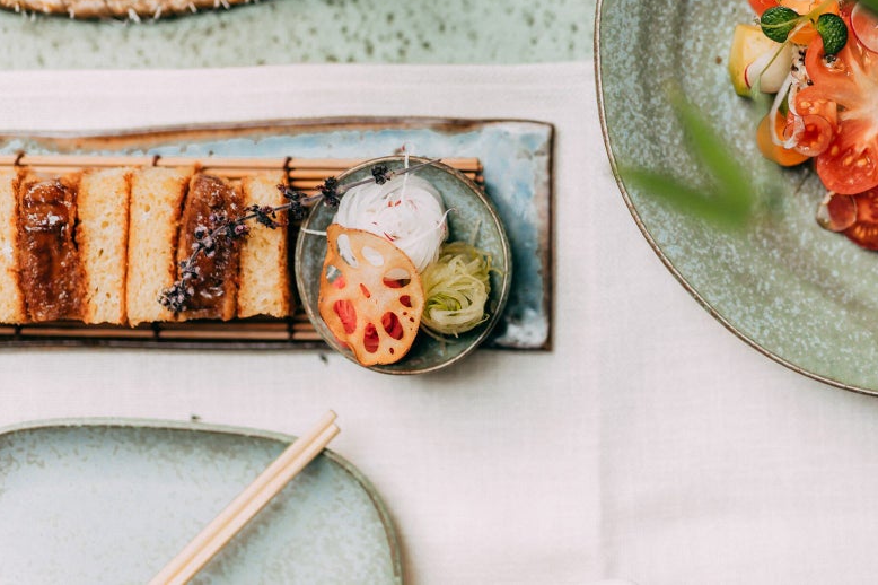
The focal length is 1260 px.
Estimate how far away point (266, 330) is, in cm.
57.0
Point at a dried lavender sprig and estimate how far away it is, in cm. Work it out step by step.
Position in the image: (266, 219)
Edges: (159, 296), (439, 159)
Apparent size = √((439 - 159)² + (296 - 159)²) = 312 px
True size ≈ 13.3 cm
Depth = focal length · true size / apparent size = 1260 · 13.3 / 312 = 53.7 cm
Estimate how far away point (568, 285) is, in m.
0.566
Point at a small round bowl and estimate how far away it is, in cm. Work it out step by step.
Position in the image: (461, 228)
Edges: (296, 284), (509, 246)
Apparent size = √((509 - 296)² + (284 - 246)²) = 216 px
True size ≈ 9.4 cm
Depth = focal length · true size / apparent size = 1260 · 9.4 / 216 = 54.8 cm
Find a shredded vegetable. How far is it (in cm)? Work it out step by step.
Position in the image: (456, 289)
Edges: (446, 333), (466, 243)
Apparent size = √((466 - 446)² + (333 - 243)²) = 92 px
True size ≈ 3.9 cm
Depth = focal length · true size / apparent size = 1260 · 3.9 / 92 = 53.4 cm
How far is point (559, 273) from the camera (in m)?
0.566
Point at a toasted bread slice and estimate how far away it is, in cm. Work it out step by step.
Position in the image: (104, 242)
Edges: (104, 322), (105, 168)
Apparent size = √((105 - 104)² + (322 - 168)²) = 154 px
True size ≈ 6.7 cm
Depth = focal length · true size / apparent size = 1260 · 6.7 / 154 = 54.8 cm
